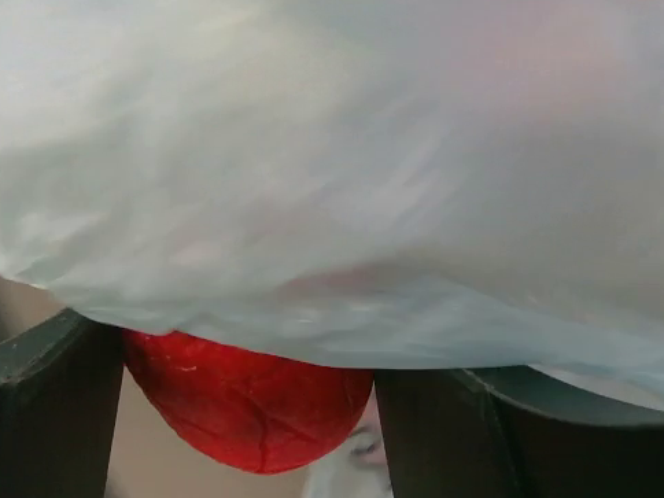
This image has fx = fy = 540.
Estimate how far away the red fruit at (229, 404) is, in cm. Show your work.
True size ≈ 4.9 cm
Endpoints: (140, 387), (351, 429)
Size in the image = √((351 - 140)² + (429 - 387)²) = 215 px
Distance from the camera = focal length · true size / size in the image = 540 · 4.9 / 215 = 12.3 cm
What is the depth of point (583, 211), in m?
0.18
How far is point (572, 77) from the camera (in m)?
0.18
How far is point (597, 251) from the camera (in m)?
0.18
